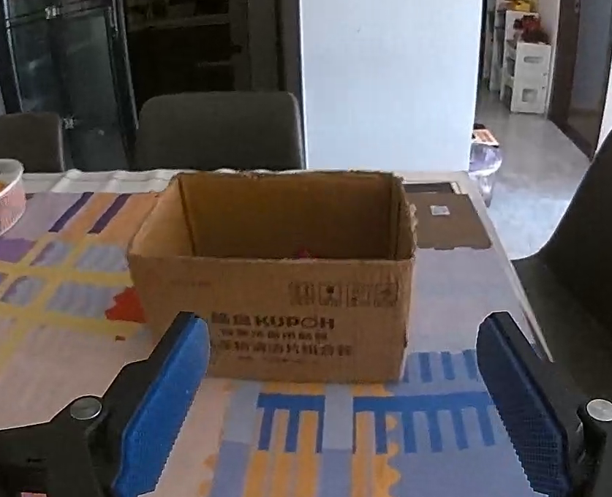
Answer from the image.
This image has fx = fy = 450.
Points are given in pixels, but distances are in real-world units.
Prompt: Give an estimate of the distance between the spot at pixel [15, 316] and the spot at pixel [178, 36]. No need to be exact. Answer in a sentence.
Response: The real-world distance between the spot at pixel [15, 316] and the spot at pixel [178, 36] is approximately 3.4 m.

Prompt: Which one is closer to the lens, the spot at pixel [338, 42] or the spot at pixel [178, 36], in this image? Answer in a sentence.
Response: Of the spot at pixel [178, 36] and the spot at pixel [338, 42], the one nearer the lens is the spot at pixel [338, 42].

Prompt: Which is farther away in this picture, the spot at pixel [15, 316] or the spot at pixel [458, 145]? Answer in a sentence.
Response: Of the pair the spot at pixel [15, 316] and the spot at pixel [458, 145], the one farther out is the spot at pixel [458, 145].

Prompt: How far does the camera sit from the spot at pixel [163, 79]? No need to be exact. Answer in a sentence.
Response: Judging by eye, the spot at pixel [163, 79] is 3.5 m from the camera.

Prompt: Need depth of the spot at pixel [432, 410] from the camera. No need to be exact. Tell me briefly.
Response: The depth of the spot at pixel [432, 410] is 0.4 m.

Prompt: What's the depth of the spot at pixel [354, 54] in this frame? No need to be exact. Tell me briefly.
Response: The depth of the spot at pixel [354, 54] is 1.4 m.

